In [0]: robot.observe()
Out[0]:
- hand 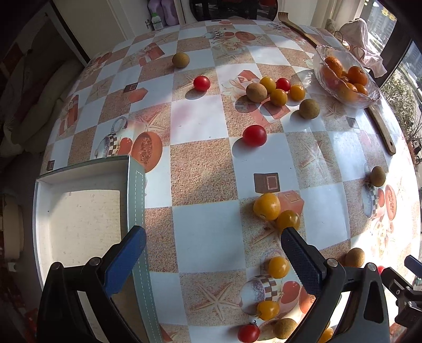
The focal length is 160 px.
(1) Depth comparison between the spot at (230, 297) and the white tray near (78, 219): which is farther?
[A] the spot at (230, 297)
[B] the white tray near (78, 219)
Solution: B
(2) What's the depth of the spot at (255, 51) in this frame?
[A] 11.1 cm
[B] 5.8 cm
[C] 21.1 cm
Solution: C
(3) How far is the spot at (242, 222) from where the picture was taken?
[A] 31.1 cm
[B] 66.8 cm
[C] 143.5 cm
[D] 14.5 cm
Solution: D
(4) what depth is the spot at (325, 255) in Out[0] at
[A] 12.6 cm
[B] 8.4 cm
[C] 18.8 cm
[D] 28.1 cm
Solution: A
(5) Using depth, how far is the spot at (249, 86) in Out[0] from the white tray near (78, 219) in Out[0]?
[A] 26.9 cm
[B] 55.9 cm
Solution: A
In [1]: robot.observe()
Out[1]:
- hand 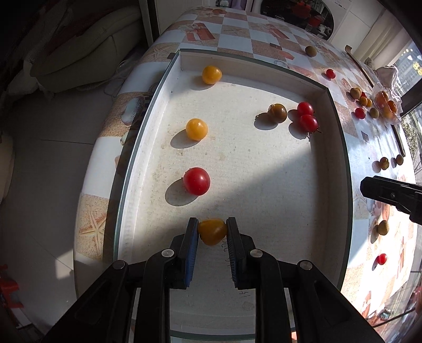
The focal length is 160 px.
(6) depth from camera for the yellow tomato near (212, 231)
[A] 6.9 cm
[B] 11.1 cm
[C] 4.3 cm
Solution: B
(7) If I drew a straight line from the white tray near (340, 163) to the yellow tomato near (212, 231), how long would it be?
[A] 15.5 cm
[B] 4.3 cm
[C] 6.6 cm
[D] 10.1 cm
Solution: A
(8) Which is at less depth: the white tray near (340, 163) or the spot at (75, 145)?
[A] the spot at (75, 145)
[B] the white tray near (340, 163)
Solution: B
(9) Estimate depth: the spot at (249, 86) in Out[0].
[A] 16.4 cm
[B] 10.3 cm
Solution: A
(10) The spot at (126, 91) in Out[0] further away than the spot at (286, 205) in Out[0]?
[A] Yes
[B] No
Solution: A
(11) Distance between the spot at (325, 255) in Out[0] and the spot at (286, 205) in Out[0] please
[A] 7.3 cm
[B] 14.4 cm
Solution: A
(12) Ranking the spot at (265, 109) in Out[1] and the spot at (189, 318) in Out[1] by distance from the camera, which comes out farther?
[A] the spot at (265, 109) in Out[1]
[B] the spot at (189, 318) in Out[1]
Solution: A
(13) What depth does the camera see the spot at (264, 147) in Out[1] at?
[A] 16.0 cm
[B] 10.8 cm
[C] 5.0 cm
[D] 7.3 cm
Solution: A
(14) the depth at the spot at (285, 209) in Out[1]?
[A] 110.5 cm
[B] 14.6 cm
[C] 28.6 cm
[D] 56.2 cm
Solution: B
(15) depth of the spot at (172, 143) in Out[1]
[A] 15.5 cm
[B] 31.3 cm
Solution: A
